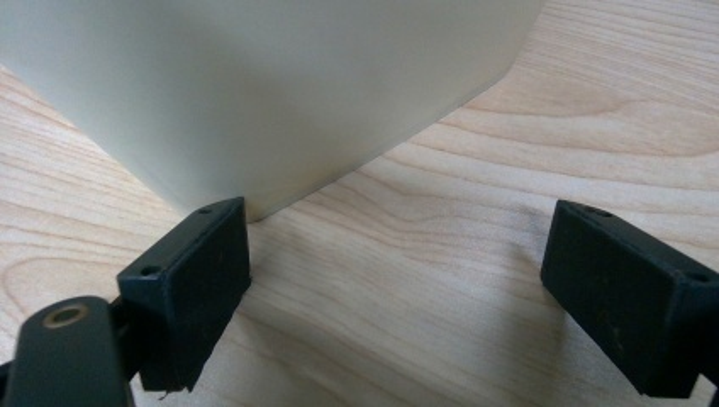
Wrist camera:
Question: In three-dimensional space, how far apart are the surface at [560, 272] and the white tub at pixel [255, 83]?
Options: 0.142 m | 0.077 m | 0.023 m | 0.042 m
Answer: 0.077 m

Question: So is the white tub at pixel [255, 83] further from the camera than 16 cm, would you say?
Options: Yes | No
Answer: No

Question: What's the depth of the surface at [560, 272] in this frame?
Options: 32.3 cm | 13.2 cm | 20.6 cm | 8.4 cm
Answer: 8.4 cm

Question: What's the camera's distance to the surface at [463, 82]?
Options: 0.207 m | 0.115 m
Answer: 0.115 m

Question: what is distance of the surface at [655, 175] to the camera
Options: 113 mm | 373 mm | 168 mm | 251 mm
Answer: 113 mm

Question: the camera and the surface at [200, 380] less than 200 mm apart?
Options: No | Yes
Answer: Yes

